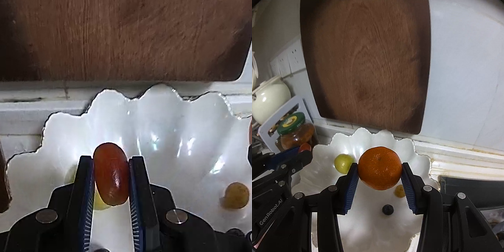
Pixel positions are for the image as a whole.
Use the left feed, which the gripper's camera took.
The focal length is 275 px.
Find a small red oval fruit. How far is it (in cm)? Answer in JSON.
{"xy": [110, 177], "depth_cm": 10.9}
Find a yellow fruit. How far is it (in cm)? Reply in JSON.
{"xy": [235, 195], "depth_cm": 23.5}
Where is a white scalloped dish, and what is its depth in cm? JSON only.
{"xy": [158, 121], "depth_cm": 29.9}
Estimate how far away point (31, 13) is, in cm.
21.7
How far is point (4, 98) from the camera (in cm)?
31.7
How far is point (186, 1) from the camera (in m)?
0.214
